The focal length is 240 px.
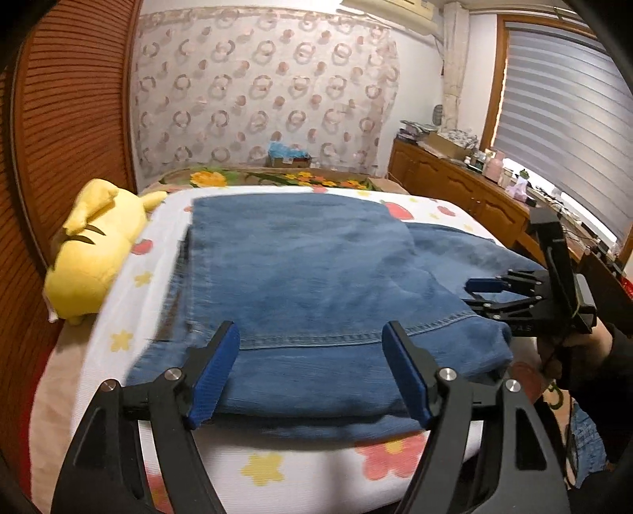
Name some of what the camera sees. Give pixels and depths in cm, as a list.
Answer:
- jeans (317, 285): 20.9 cm
- bed (261, 467): 11.2 cm

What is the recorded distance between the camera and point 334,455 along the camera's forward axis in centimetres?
12.4

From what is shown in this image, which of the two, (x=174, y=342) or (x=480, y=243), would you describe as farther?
(x=480, y=243)

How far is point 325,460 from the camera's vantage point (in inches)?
4.75

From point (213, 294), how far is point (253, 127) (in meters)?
2.01

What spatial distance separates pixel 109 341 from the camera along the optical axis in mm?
156

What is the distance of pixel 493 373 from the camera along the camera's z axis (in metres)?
0.16

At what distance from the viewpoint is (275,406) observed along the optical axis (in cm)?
12.0

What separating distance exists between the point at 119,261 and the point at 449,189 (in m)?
1.93

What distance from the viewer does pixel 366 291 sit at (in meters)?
0.21

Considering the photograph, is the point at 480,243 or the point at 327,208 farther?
the point at 480,243

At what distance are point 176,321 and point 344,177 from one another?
147.6cm

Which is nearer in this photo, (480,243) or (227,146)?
(480,243)

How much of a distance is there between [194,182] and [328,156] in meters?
1.36

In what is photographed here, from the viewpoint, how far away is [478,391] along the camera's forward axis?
0.203ft

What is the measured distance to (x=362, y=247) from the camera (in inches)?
10.03

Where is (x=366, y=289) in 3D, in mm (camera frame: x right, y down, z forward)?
(50, 23, 213)

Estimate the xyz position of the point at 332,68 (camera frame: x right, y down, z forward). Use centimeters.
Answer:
(19.1, -166.2, 157.1)
